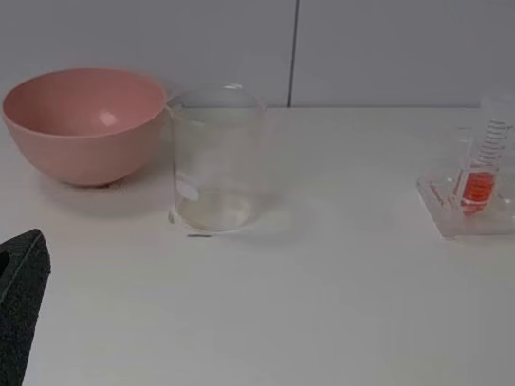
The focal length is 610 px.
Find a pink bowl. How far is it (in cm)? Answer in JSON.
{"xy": [80, 113], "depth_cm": 60.9}
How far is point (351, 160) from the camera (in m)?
0.604
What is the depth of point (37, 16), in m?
0.635
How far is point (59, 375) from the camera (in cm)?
40.5
